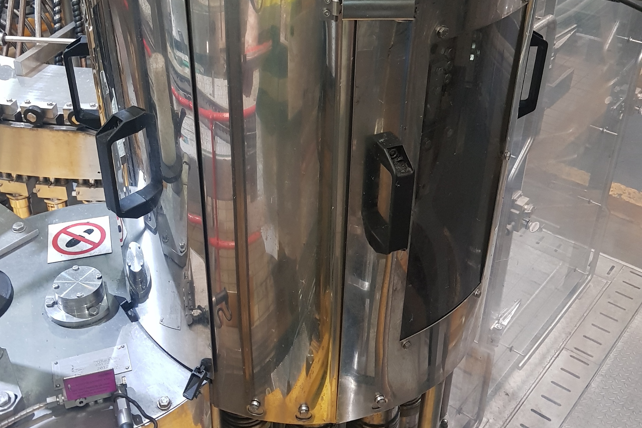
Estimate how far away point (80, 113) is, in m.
0.987
